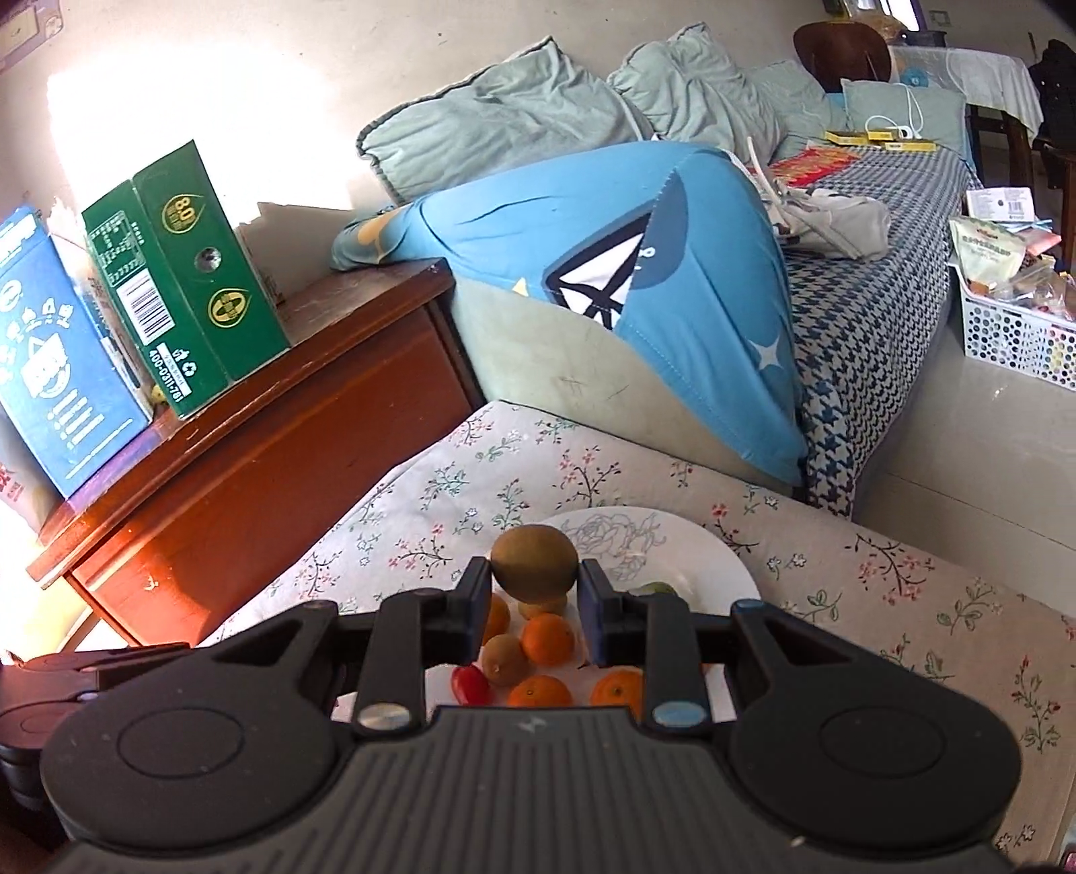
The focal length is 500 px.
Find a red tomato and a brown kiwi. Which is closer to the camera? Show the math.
Red tomato: at (469, 684), depth ≈ 25.4 cm
Brown kiwi: at (535, 565), depth ≈ 13.3 cm
Compare the depths: 13.3 < 25.4
Answer: brown kiwi
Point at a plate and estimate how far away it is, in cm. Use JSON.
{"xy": [707, 559], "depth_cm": 27.1}
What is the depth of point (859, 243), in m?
0.432
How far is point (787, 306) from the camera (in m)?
0.264
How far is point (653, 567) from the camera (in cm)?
28.8
